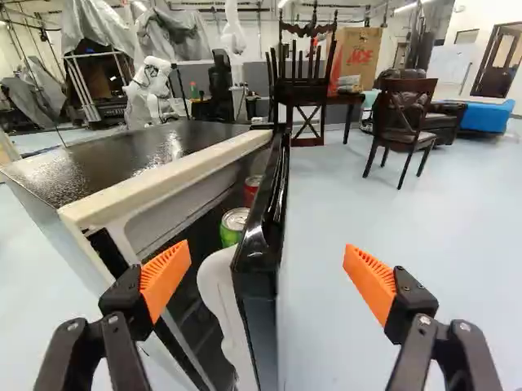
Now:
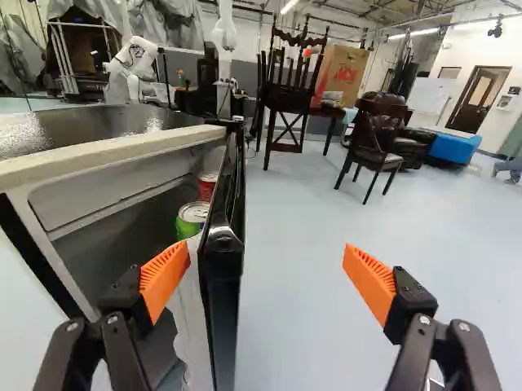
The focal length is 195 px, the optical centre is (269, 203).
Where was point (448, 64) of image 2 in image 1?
[464, 28]
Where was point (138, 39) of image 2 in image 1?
[151, 59]
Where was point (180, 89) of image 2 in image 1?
[195, 100]
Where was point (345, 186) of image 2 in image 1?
[374, 172]
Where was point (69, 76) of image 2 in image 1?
[90, 104]
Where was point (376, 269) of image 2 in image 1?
on the gripper
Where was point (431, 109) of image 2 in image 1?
[452, 78]
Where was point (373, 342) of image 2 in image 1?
hidden
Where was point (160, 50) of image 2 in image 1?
[173, 65]
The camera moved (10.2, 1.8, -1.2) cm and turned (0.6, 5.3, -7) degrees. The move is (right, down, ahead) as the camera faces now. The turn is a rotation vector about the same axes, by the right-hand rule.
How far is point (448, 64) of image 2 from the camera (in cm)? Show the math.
Match in image 1: (464, 28)
Lens distortion: too large to triangulate
Depth ~ 582.3 cm
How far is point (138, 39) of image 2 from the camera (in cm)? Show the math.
Match in image 1: (151, 59)
Lens distortion: small
Without the rotation = (151, 59) rotated by (-0.6, -5.3, 7) degrees = (146, 39)
Disparity in x = 146 - 138 = 8 px, too small to triangulate
Depth ~ 182.7 cm
